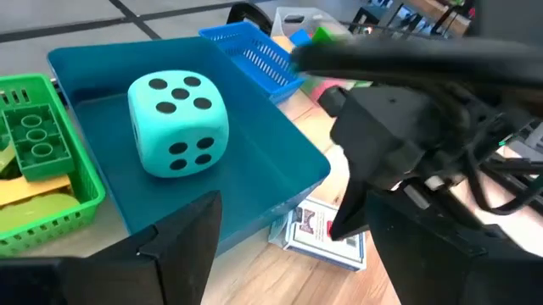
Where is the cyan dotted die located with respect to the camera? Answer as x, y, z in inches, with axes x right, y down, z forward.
-3.3, -1.6, 9.5
